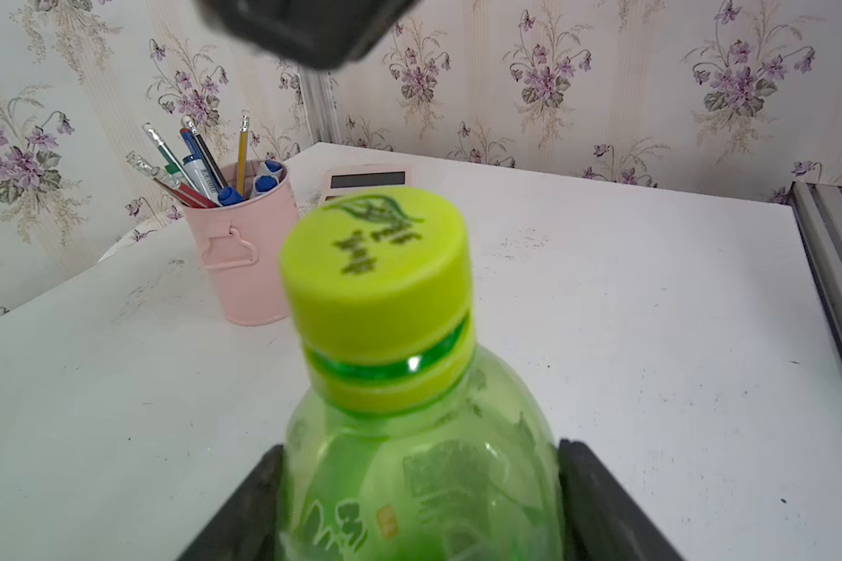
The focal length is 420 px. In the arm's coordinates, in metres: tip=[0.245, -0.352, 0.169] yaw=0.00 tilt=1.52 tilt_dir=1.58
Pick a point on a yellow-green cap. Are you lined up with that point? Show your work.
Yellow-green cap: pixel (376, 272)
Where the gripper would land if it went straight down: (431, 463)
Error right in the picture ≈ -0.004 m
Error up in the picture ≈ -0.006 m, ignoring height (the point only appears above the landing spot because of the viewpoint)
Picture right, in the arm's axes = (cos(yaw), sin(yaw)) = (cos(0.00), sin(0.00)) = (1.000, 0.000)
Picture up, in the arm's axes = (-sin(yaw), cos(yaw)) = (0.000, 1.000)
Move = error right × picture right + error up × picture up = -0.004 × (1.000, 0.000) + (-0.006) × (0.000, 1.000) = (-0.004, -0.006) m
New position = tip + move = (0.245, -0.352) + (-0.004, -0.006) = (0.241, -0.358) m
Length of the move = √((-0.004)² + (-0.006)²) = 0.007 m
Lined up (within 0.02 m)? 0.007 < 0.02, so yes
